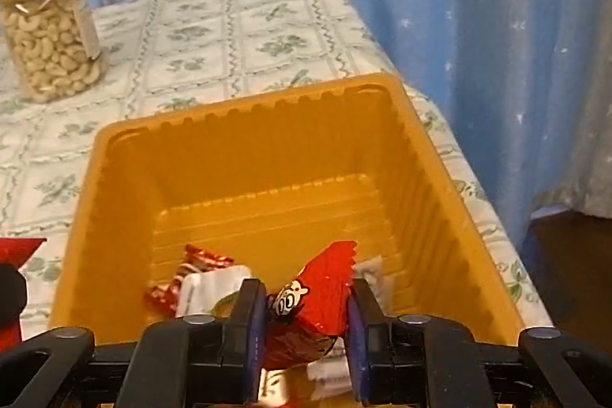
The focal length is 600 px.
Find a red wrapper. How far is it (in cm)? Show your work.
Pixel: (197, 259)
Edges: (151, 306), (212, 252)
Apparent span = √((212 - 151)² + (306 - 252)²) = 81 px
True span ≈ 5.1 cm
Distance = focal length × true span / apparent span = 600 × 5.1 / 81 = 37.8 cm
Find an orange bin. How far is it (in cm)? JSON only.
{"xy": [272, 177], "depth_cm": 42.2}
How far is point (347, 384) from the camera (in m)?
0.26
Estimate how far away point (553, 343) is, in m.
0.08
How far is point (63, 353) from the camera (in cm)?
8.2
